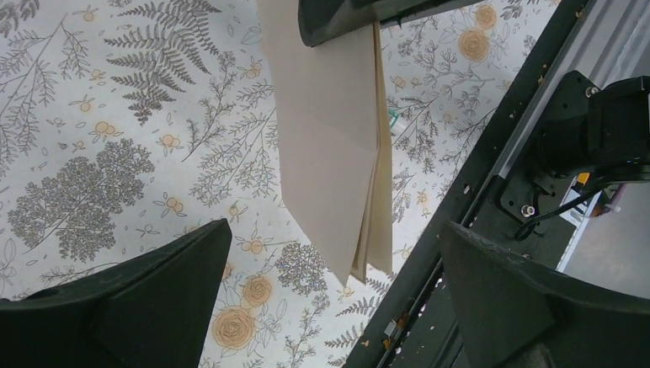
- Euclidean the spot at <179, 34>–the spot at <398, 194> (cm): 27.8
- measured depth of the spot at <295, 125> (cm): 18.6
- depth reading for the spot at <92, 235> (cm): 34.0
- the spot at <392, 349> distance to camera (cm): 37.9
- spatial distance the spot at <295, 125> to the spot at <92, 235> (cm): 26.4
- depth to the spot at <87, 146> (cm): 34.5
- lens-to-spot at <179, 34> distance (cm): 36.6
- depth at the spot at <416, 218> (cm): 39.1
